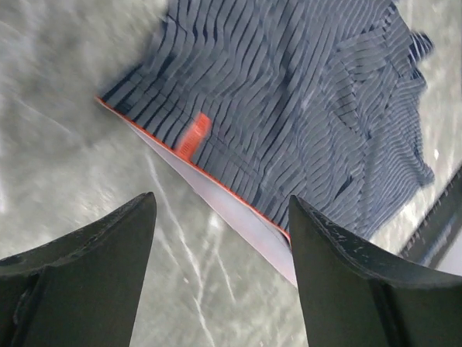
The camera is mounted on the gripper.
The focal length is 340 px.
Q1. In which direction and by how much should the end effector translate sideways to align with the striped cloth located at (285, 52)? Answer in a sentence.
A1. The side-to-side move that centers the gripper on the striped cloth located at (285, 52) is 4.2 cm to the right.

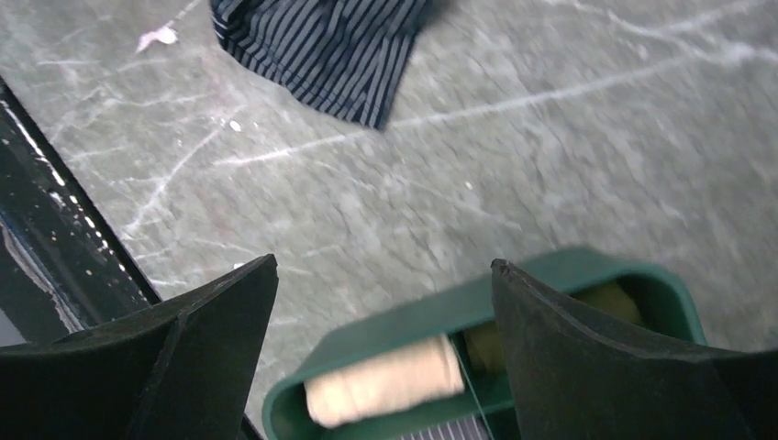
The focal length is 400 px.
Q2. In which direction and by how much should the end effector translate sideways to align with the striped cloth located at (327, 48)? Answer in a sentence.
A2. The side-to-side move that centers the gripper on the striped cloth located at (327, 48) is 4.1 cm to the left.

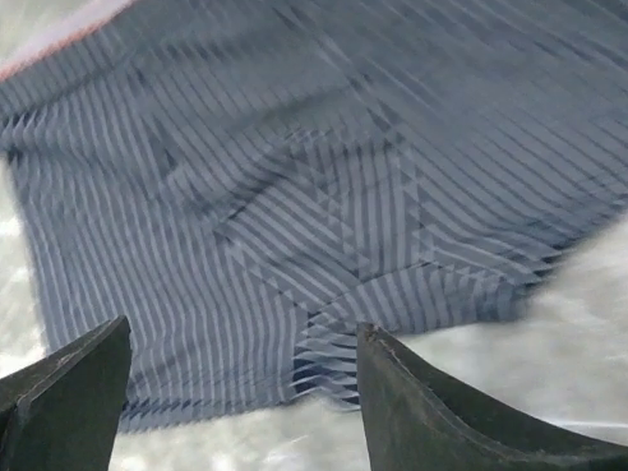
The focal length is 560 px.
Q3. In which direction and by how much should the end effector translate sideways to align with the striped cloth located at (319, 149)? Answer in a sentence.
A3. The side-to-side move that centers the gripper on the striped cloth located at (319, 149) is 3.6 cm to the right.

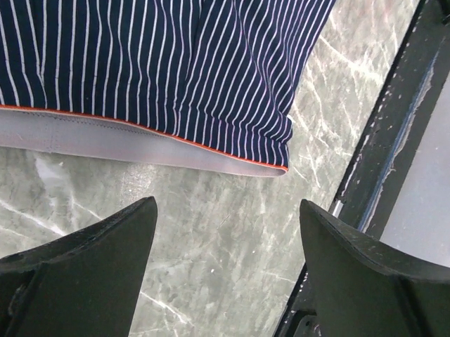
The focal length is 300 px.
Q4. In which direction and by how much should the end effector translate sideways to align with the striped cloth located at (183, 68)? Answer in a sentence.
A4. The side-to-side move that centers the gripper on the striped cloth located at (183, 68) is 3.2 cm to the left.

